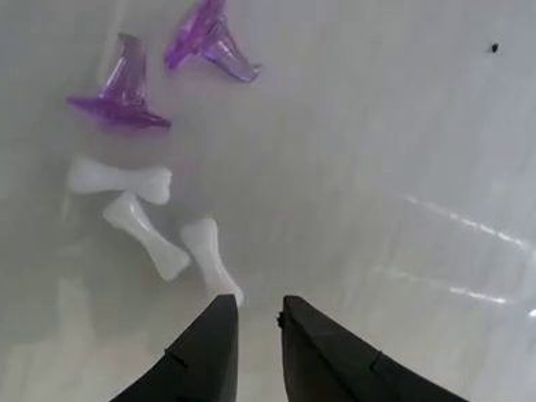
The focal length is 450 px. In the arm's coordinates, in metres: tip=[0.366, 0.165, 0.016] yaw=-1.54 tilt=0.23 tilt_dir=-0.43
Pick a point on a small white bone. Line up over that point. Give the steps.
Small white bone: at (125, 218)
Where the gripper would land: (257, 302)
Error right in the picture ≈ -0.034 m
Error up in the picture ≈ 0.024 m
Picture right, in the arm's axes = (cos(yaw), sin(yaw)) = (cos(-1.54), sin(-1.54)) = (0.031, -1.000)
Picture up, in the arm's axes = (-sin(yaw), cos(yaw)) = (1.000, 0.031)
Move = error right * picture right + error up * picture up = -0.034 * (0.031, -1.000) + 0.024 * (1.000, 0.031) = (0.023, 0.035) m
Target = tip + move = (0.366, 0.165) + (0.023, 0.035) = (0.389, 0.200) m
Length of the move = sqrt(0.023^2 + 0.035^2) = 0.042 m
Lined up before the move (within 0.02 m)? 0.042 >= 0.02, so no
